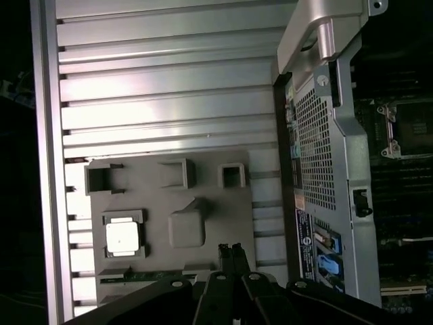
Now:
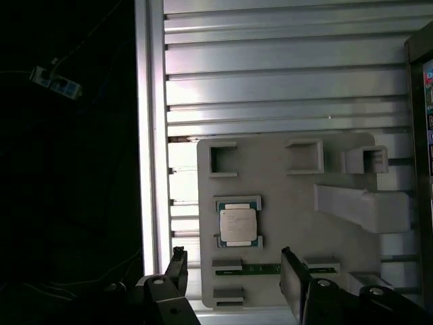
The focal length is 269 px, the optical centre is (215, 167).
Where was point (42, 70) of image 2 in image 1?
[8, 84]
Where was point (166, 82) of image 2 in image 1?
[61, 109]
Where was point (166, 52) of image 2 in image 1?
[61, 81]
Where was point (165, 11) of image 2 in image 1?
[60, 44]
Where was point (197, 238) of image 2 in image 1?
[92, 250]
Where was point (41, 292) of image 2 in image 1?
[14, 301]
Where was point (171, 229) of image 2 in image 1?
[70, 242]
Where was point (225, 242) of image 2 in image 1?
[112, 253]
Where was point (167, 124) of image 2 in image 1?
[63, 147]
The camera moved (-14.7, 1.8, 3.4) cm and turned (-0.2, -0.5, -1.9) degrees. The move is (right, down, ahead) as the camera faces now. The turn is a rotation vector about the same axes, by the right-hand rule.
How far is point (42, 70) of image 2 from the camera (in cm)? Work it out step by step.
Same point in image 1: (8, 84)
Lens distortion: small
Without the rotation = (8, 84) rotated by (0.2, 0.5, 1.9) degrees = (14, 77)
Disparity in x = 14 - 42 = -28 px
Pixels from centre = 14 - 215 = -201 px
Depth = (focal length * move right - pixels from centre * move ahead) / disparity = (269 * (-14.7) - (-201) * 3.4) / (-28) = (-3954.3 - (-683.4)) / (-28) = -3270.9 / (-28) = 116.8 cm
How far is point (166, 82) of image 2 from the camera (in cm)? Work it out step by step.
Same point in image 1: (61, 109)
Lens distortion: small
Without the rotation = (61, 109) rotated by (0.2, 0.5, 1.9) degrees = (66, 103)
Disparity in x = 66 - 166 = -100 px
Pixels from centre = 66 - 215 = -149 px
Depth = (focal length * move right - pixels from centre * move ahead) / disparity = (269 * (-14.7) - (-149) * 3.4) / (-100) = (-3954.3 - (-506.6)) / (-100) = -3447.7 / (-100) = 34.5 cm
